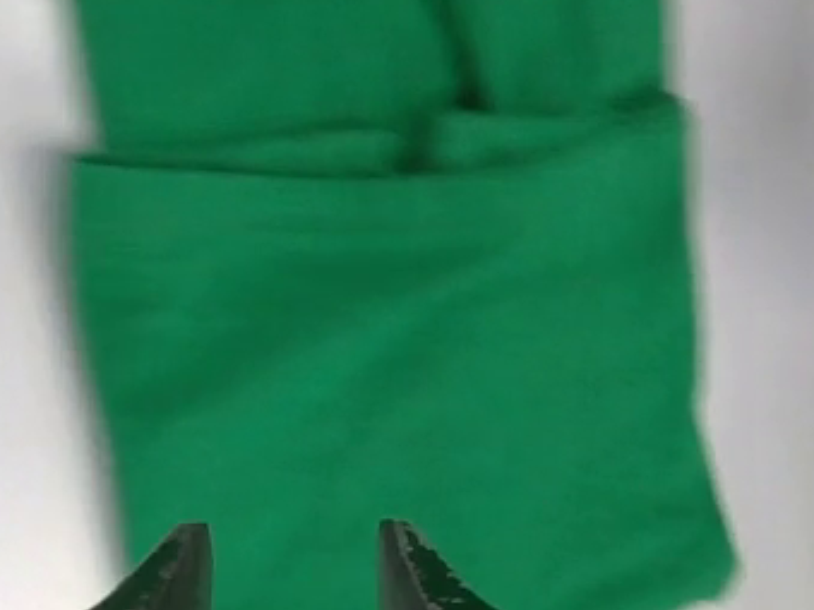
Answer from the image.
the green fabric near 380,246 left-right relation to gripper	Right.
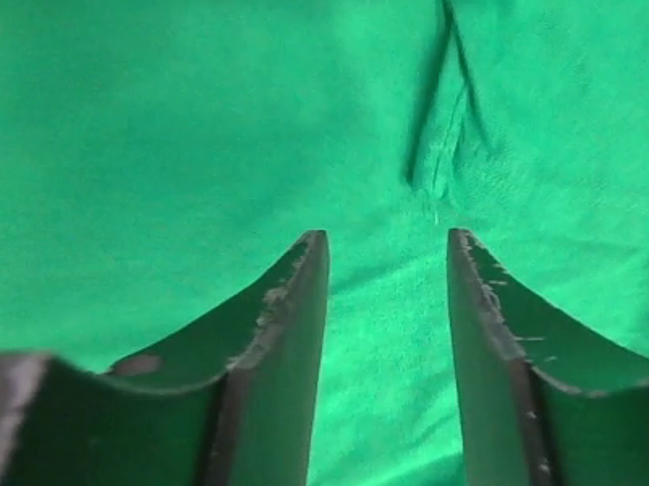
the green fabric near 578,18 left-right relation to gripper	Right.
